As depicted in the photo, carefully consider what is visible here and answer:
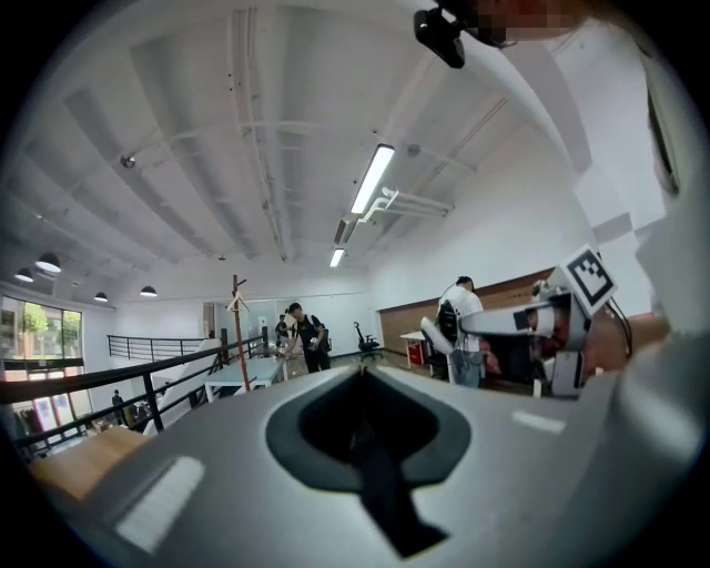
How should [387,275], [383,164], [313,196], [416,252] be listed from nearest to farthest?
[383,164] < [313,196] < [416,252] < [387,275]

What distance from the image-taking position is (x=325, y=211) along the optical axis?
330.2cm

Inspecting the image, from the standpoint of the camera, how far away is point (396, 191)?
2036mm

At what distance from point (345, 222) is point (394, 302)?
2853mm

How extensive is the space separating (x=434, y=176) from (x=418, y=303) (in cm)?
259.9

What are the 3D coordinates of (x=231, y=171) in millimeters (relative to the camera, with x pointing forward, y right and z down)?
(1944, -2009, -1748)

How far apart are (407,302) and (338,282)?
2668 mm

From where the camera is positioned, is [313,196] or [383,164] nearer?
[383,164]

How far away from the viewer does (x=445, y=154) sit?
6.183 feet

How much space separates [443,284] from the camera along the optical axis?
3.005m

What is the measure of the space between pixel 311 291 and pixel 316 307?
1.955 ft

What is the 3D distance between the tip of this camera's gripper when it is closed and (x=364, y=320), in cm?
588.9

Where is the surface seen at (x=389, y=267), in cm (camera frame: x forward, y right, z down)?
(474.7, 87.1, -42.9)

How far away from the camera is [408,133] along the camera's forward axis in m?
1.642

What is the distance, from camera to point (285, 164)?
2.051 meters

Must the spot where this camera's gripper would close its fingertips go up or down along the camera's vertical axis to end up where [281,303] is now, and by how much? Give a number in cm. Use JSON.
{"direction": "down", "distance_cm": 65.2}

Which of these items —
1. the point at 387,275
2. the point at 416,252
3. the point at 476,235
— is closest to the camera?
the point at 476,235

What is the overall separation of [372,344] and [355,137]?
15.494 feet

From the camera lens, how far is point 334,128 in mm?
1616

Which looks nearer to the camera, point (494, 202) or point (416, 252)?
point (494, 202)

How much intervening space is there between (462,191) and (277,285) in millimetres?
5502

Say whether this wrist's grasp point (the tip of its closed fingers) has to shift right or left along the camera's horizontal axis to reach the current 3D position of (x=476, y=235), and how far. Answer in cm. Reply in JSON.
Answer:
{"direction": "right", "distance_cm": 175.7}

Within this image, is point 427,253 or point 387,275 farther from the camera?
point 387,275

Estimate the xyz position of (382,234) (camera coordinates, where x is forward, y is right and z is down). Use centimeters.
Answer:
(405.0, 56.0, -120.2)

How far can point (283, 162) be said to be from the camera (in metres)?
2.008

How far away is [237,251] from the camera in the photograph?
4.448m

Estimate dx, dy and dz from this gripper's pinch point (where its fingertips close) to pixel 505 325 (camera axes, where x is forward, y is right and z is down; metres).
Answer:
(0.027, 0.142, -0.009)
